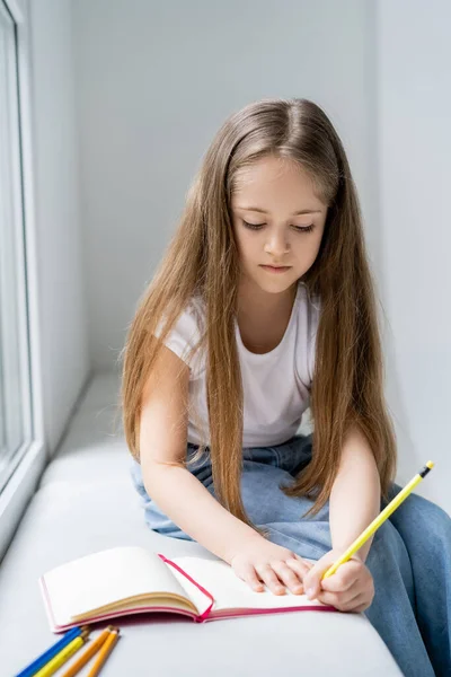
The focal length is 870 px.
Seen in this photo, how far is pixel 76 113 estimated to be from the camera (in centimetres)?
243

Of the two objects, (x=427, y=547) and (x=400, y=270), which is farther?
(x=400, y=270)

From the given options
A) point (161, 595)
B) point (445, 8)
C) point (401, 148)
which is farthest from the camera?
point (401, 148)

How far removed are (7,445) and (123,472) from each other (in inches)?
9.1

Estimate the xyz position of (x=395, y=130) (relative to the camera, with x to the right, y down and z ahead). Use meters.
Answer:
(0.47, -0.58, 2.41)

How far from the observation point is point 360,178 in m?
2.53

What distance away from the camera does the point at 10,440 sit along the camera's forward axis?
1.61 m

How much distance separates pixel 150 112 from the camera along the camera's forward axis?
2.54 metres

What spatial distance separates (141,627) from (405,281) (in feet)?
5.29

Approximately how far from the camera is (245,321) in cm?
125

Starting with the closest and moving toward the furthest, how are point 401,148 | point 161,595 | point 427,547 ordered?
1. point 161,595
2. point 427,547
3. point 401,148

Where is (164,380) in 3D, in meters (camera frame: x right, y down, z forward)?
(-0.08, 0.06, 1.17)

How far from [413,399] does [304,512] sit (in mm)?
1224

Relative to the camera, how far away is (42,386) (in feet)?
5.39

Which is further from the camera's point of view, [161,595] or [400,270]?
[400,270]

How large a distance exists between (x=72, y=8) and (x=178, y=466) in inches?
69.8

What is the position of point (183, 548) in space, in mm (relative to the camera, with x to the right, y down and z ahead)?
(-55, 272, 1124)

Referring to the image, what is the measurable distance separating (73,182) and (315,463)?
1.36 metres

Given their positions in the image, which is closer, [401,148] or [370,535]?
[370,535]

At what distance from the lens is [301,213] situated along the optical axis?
3.51ft

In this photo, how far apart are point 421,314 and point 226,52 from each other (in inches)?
37.8

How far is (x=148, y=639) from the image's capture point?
0.85 m

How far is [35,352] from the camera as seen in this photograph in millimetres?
1626
